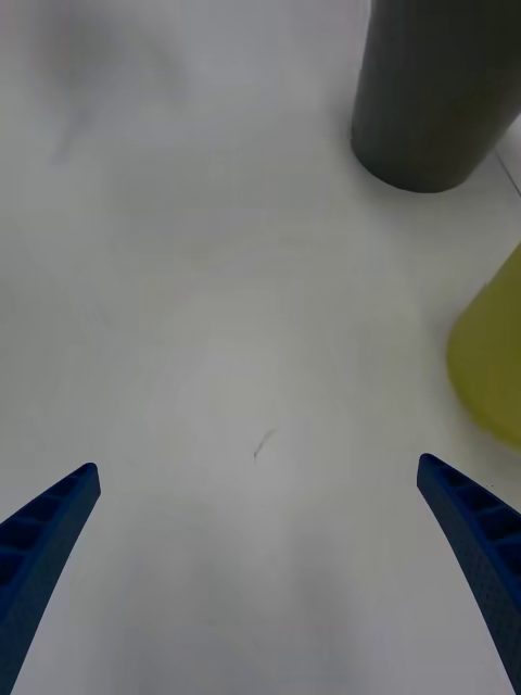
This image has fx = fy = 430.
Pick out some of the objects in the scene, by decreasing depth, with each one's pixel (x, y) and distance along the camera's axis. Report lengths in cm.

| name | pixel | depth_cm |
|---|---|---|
| dark gray cup | [440, 81] | 35.9 |
| yellow cup | [484, 343] | 33.5 |

